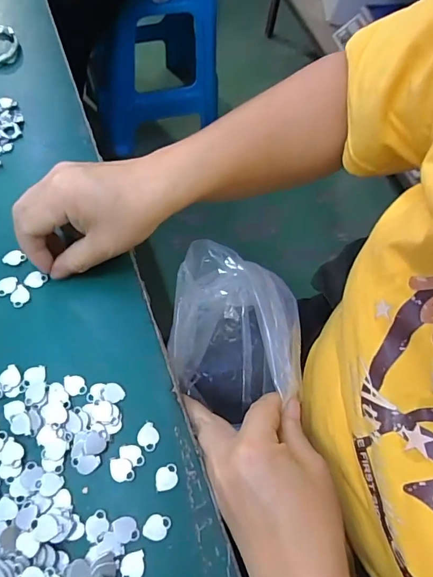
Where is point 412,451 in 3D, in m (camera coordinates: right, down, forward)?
(0.096, 0.082, 0.211)

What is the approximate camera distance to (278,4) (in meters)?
1.466

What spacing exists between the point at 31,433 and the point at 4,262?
5.37 inches

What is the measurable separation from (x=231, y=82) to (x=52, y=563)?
5.369 ft

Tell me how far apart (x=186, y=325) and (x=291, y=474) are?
0.564 ft

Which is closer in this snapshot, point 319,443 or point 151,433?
point 151,433

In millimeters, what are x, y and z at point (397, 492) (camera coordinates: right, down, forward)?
(89, 102, 211)

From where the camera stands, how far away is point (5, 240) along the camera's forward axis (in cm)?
32.4

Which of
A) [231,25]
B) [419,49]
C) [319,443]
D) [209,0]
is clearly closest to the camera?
[419,49]

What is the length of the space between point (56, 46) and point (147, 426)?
423mm

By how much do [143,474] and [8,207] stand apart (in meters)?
0.243

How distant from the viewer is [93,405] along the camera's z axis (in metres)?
0.269

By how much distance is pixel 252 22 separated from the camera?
1.512 meters

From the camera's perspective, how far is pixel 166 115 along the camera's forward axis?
49.80 inches

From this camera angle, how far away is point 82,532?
0.237 metres

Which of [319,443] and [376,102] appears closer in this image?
[376,102]

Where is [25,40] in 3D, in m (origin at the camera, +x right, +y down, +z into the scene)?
(-0.211, -0.270, 0.443)

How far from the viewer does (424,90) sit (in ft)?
0.806

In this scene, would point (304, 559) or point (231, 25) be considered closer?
point (304, 559)

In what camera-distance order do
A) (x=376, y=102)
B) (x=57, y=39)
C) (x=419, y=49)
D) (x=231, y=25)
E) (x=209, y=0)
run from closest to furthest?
(x=419, y=49)
(x=376, y=102)
(x=57, y=39)
(x=209, y=0)
(x=231, y=25)

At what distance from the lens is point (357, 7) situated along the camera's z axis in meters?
1.255

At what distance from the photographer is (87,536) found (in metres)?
0.235

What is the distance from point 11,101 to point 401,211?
1.201ft
